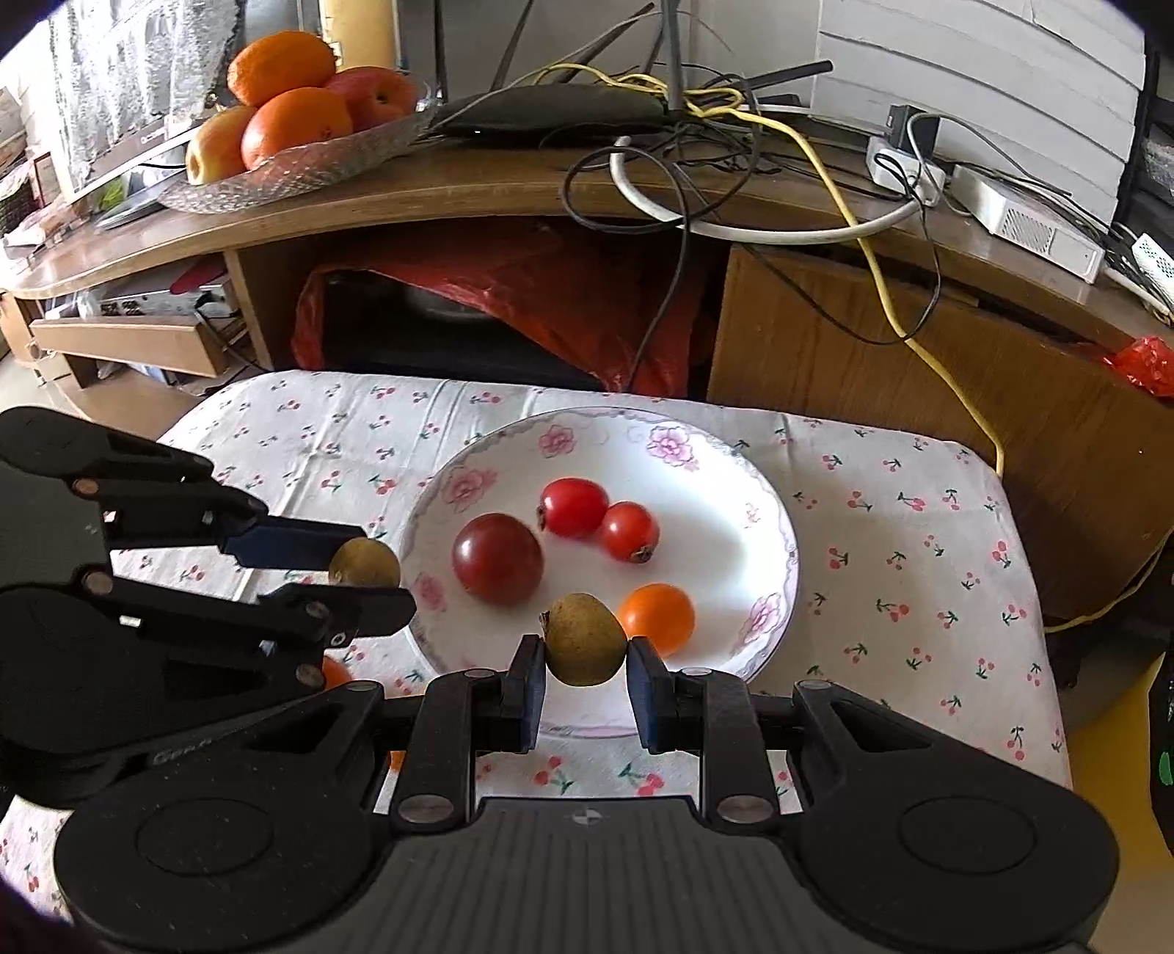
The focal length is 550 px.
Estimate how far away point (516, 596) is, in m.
0.24
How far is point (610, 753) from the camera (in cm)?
21.1
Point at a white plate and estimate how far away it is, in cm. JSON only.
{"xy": [727, 548], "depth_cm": 26.2}
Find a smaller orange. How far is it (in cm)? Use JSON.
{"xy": [658, 610], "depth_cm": 21.7}
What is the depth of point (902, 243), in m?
0.24
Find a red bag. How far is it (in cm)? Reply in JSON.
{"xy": [585, 293], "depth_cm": 41.2}
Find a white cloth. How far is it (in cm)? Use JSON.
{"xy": [919, 610], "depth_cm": 24.1}
